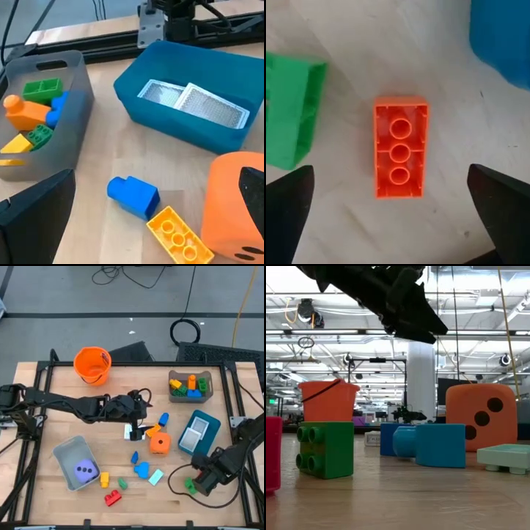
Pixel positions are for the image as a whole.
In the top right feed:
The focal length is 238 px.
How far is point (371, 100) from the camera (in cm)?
16.1
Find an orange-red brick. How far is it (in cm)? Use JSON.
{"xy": [399, 149], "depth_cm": 15.3}
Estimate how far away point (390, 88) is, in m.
0.16
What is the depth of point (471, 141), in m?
0.17
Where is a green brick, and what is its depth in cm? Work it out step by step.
Location: (282, 110)
Edges: (269, 164), (288, 55)
Size in the image = sqrt((288 - 269)^2 + (164 - 55)^2) = 111 px
Actual size: about 6.5 cm
Distance = focal length * actual size / size in the image = 238 * 6.5 / 111 = 13.9 cm
